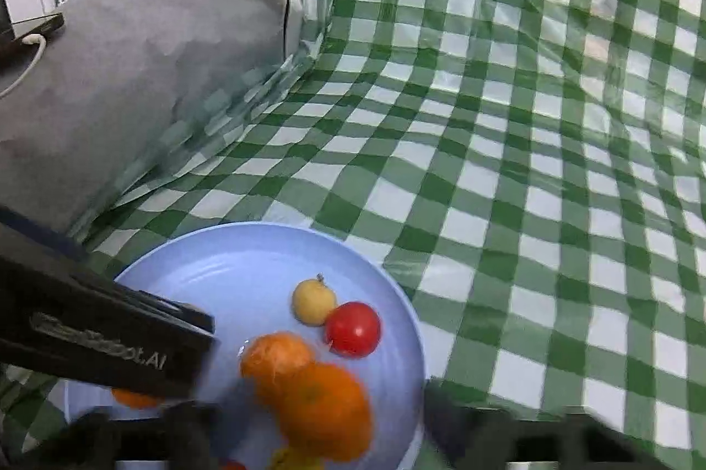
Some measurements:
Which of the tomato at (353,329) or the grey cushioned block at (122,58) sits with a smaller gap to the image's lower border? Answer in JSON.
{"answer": "the tomato"}

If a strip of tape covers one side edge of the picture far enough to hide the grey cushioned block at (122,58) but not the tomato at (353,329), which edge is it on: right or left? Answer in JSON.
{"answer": "left"}

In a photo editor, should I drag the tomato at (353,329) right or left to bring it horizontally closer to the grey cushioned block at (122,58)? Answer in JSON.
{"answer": "left"}

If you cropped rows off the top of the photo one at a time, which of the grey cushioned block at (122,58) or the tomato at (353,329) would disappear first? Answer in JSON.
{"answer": "the grey cushioned block"}

